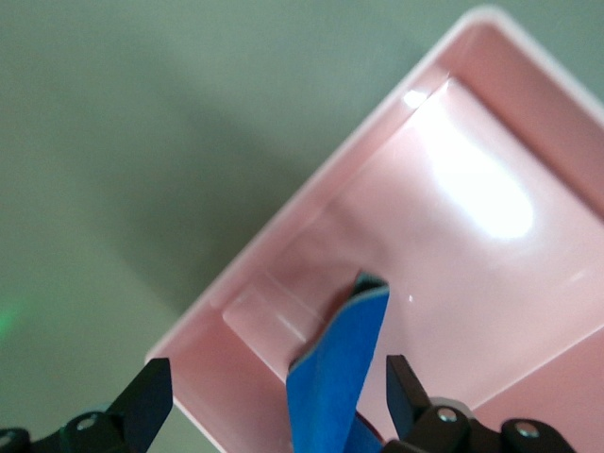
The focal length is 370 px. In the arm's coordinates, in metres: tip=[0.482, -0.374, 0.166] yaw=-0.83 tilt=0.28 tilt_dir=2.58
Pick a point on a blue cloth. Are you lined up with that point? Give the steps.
Blue cloth: pixel (324, 384)
Going straight down, the gripper lands at: (341, 260)
Gap right in the image: about 0.000 m
Gap up in the image: about -0.072 m
Image right, in the arm's axes = (cos(yaw), sin(yaw)) = (cos(-0.83), sin(-0.83)) = (0.675, -0.738)
Image up, in the arm's axes = (-sin(yaw), cos(yaw)) = (0.738, 0.675)
Move = gap right * image right + gap up * image up = 0.000 * (0.675, -0.738) + (-0.072) * (0.738, 0.675) = (-0.053, -0.049) m
New position = tip + move = (0.482, -0.374) + (-0.053, -0.049) = (0.429, -0.423) m
Length of the move = sqrt((-0.053)^2 + (-0.049)^2) = 0.072 m
Lined up (within 0.02 m)? 0.072 >= 0.02, so no
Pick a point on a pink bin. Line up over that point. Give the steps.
Pink bin: pixel (462, 195)
Going straight down, the gripper lands at: (341, 260)
Gap right in the image: about 0.097 m
Gap up in the image: about 0.059 m
Image right, in the arm's axes = (cos(yaw), sin(yaw)) = (cos(-0.83), sin(-0.83)) = (0.675, -0.738)
Image up, in the arm's axes = (-sin(yaw), cos(yaw)) = (0.738, 0.675)
Move = gap right * image right + gap up * image up = 0.097 * (0.675, -0.738) + 0.059 * (0.738, 0.675) = (0.109, -0.032) m
New position = tip + move = (0.482, -0.374) + (0.109, -0.032) = (0.591, -0.406) m
Length of the move = sqrt(0.109^2 + (-0.032)^2) = 0.114 m
Already lined up (within 0.02 m)? 0.114 >= 0.02, so no
